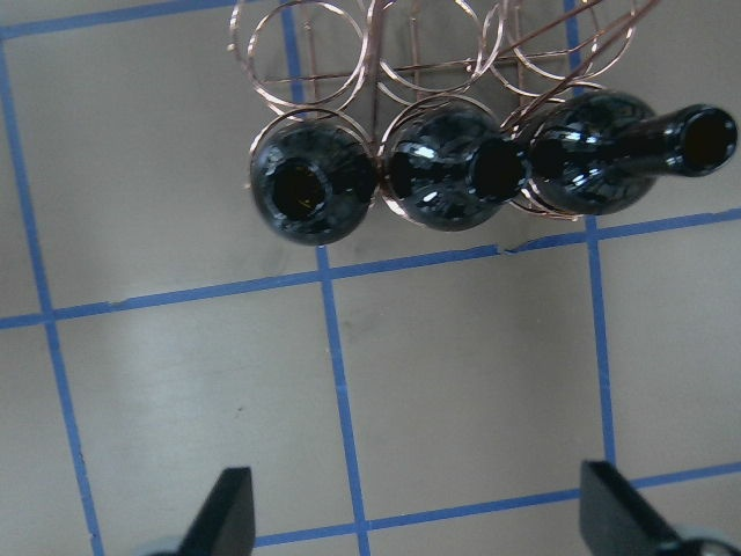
1. What's the left-right separation from the fingertips to the bottle at (600,147), in centimeters?
10.7 centimeters to the right to line up with the bottle at (600,147).
2. What's the end-effector-frame vertical offset between the gripper's line and the bottle at (600,147), in centimeters?
The bottle at (600,147) is 11.2 centimeters up.
3. Give me the range from the camera to the bottle at (600,147). Use centimeters.
28.3 centimeters.
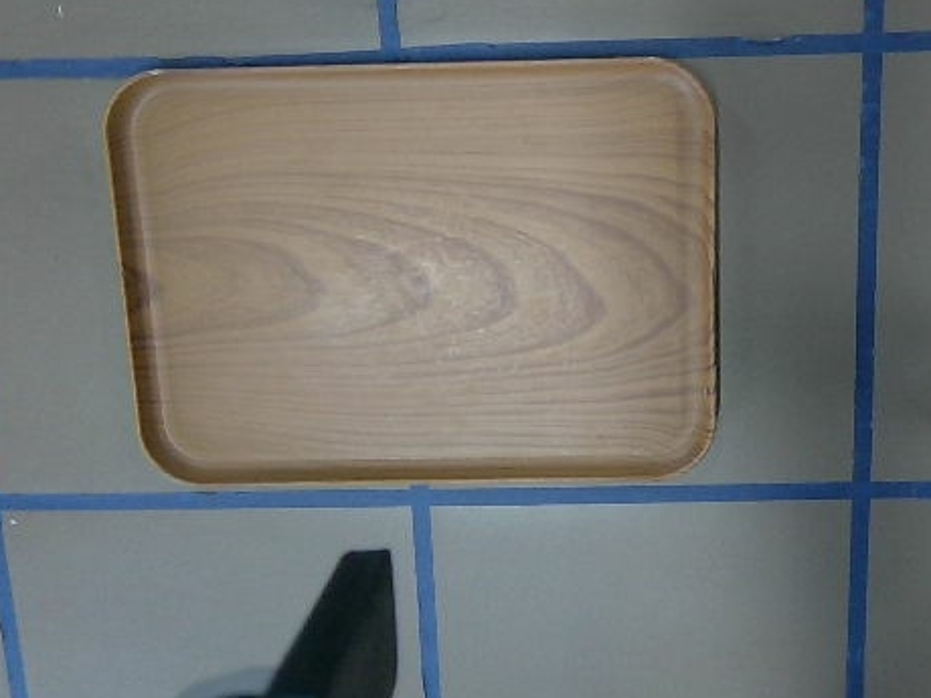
4. What's the left-right separation from the fingertips to the tray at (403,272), in centimeters?
11.9 centimeters to the left to line up with the tray.
5. Give me the range from the camera to the tray. Use centimeters.
49.8 centimeters.
